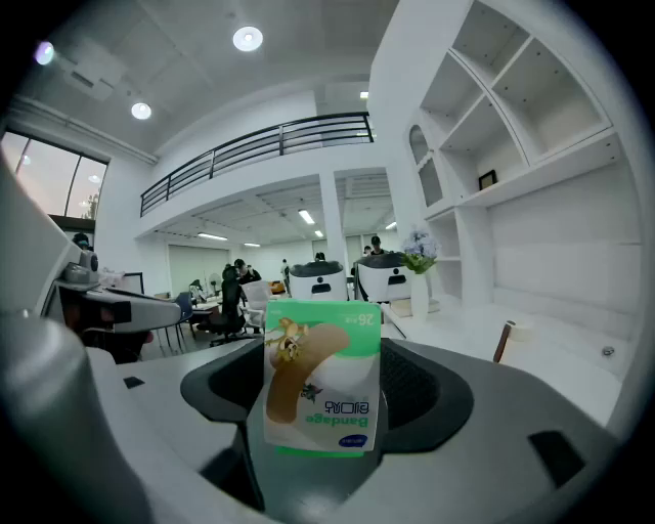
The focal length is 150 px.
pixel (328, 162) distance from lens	205 cm.
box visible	Yes.
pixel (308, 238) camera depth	501 cm.
